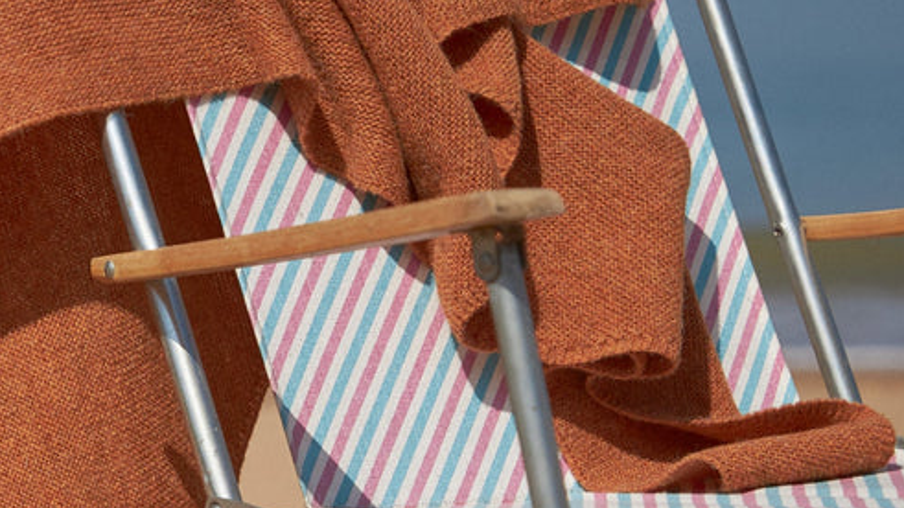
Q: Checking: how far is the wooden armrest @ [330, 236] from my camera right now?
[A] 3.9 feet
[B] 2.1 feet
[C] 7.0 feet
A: [A] 3.9 feet
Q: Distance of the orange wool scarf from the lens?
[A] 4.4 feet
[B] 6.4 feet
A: [A] 4.4 feet
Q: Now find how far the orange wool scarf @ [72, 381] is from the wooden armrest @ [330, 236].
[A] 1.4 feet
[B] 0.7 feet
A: [B] 0.7 feet
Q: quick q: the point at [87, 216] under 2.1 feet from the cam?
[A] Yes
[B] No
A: [B] No
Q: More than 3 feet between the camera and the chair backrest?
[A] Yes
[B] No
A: [A] Yes
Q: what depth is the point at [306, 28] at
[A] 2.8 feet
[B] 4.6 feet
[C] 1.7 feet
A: [B] 4.6 feet
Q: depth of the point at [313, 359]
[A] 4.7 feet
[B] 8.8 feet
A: [A] 4.7 feet
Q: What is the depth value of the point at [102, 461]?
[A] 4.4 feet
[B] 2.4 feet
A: [A] 4.4 feet
